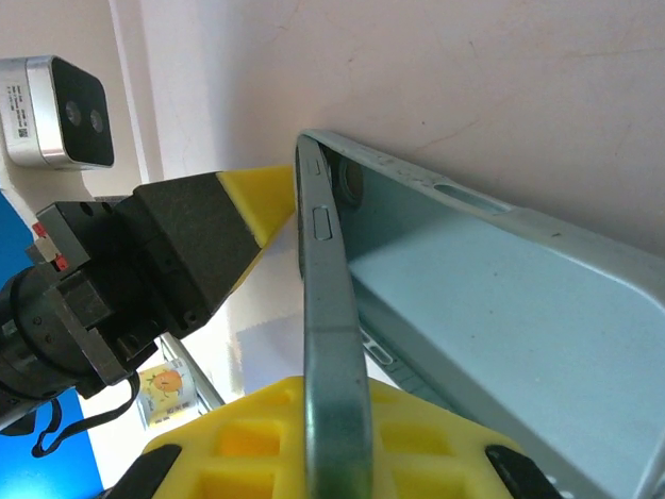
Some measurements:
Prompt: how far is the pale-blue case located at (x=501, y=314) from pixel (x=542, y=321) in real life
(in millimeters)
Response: I'd say 11 millimeters.

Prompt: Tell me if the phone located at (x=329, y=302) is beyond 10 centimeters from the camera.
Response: Nope

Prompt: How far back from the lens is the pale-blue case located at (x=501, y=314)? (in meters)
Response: Approximately 0.114 meters.

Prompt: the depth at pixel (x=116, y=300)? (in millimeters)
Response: Approximately 152 millimeters.

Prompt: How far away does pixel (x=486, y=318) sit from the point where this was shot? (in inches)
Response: It's roughly 4.7 inches from the lens.

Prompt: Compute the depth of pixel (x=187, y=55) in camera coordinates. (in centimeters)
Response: Roughly 29.2 centimeters from the viewpoint.

